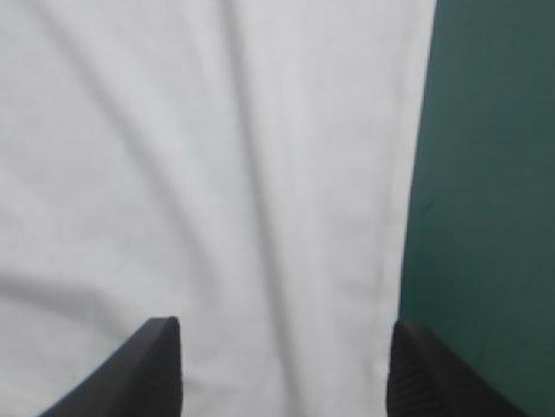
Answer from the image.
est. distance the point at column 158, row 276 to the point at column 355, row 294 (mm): 97
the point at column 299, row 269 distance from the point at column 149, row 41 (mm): 133
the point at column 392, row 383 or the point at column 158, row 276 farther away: point at column 158, row 276
